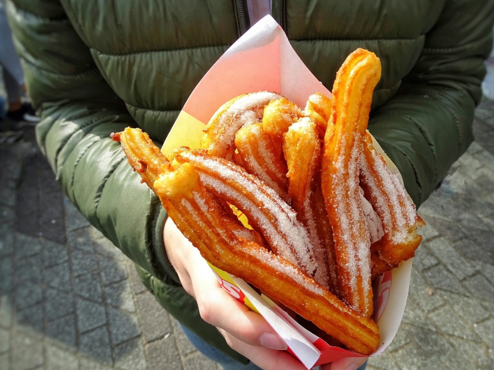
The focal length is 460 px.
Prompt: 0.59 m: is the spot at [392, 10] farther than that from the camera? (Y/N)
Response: N

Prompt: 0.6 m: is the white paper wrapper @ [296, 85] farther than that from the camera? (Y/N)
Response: N

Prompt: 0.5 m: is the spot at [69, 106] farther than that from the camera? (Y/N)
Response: N

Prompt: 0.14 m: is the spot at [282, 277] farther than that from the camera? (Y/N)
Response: Y

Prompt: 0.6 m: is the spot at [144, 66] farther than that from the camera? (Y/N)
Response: N

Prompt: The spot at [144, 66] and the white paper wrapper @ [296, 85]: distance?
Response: 12.6 cm

